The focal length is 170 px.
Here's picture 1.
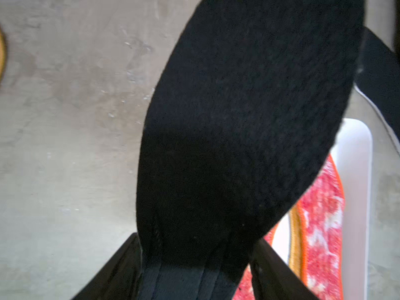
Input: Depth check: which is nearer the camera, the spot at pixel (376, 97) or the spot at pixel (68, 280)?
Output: the spot at pixel (68, 280)
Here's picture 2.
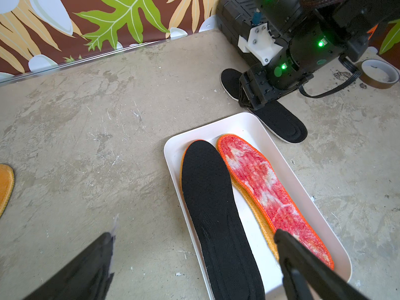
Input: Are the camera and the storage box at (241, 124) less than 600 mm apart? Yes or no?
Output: yes
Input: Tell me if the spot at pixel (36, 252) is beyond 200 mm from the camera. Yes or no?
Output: yes
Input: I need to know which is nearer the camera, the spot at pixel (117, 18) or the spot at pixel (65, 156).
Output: the spot at pixel (65, 156)
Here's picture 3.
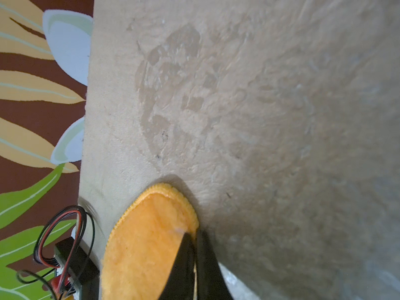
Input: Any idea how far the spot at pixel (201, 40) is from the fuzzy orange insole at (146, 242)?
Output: around 119 mm
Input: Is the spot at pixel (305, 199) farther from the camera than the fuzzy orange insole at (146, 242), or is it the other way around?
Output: the fuzzy orange insole at (146, 242)
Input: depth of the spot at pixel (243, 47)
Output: around 76 mm
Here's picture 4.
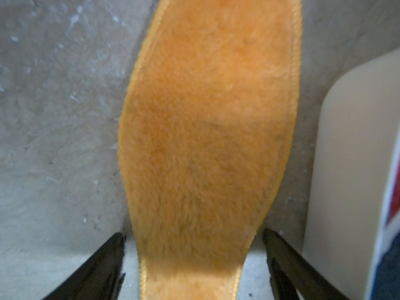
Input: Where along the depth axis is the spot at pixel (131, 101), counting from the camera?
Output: around 74 mm
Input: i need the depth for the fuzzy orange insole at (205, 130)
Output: around 76 mm
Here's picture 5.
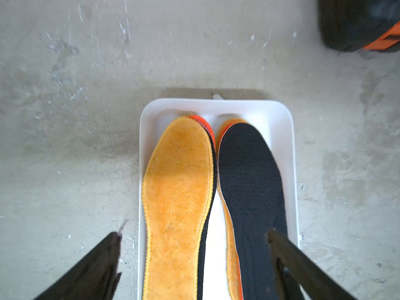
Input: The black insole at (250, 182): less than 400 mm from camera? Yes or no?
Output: yes
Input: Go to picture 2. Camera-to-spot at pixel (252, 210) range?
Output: around 281 mm
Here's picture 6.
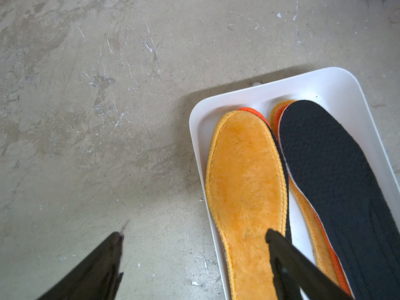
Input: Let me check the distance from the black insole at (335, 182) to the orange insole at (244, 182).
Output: around 98 mm
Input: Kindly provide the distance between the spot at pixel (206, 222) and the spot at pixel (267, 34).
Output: around 254 mm
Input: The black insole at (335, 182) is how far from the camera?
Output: around 180 mm
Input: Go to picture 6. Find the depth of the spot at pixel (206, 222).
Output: around 206 mm
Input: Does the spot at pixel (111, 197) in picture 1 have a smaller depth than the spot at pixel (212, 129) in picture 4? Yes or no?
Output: no
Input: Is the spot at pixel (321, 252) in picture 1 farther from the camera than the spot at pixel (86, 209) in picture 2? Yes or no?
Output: no
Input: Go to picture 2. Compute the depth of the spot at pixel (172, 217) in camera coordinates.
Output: around 278 mm
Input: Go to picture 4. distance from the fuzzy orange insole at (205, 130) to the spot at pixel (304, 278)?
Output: around 67 mm
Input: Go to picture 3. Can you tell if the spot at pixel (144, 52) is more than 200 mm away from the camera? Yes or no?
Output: no
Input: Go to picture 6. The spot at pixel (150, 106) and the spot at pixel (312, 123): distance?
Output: around 200 mm
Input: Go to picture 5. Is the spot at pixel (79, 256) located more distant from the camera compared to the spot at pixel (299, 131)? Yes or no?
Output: no
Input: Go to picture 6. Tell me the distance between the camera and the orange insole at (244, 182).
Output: around 174 mm
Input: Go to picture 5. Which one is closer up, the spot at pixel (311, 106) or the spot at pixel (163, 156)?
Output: the spot at pixel (163, 156)
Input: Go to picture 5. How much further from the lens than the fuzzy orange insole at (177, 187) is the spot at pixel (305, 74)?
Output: around 73 mm
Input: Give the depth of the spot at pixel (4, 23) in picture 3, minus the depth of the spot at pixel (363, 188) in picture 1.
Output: -80 mm
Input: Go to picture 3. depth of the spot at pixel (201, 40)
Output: around 86 mm
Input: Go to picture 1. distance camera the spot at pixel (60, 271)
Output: around 212 mm
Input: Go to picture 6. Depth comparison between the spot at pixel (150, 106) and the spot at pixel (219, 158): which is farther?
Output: the spot at pixel (150, 106)
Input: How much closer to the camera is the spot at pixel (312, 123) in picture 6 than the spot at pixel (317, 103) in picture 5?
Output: 77 mm
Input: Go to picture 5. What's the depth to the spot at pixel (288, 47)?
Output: around 266 mm
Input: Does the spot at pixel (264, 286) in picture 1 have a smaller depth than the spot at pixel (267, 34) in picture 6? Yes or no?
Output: yes
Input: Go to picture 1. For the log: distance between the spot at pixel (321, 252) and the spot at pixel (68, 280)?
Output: around 330 mm
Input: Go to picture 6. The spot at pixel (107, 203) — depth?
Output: around 212 mm
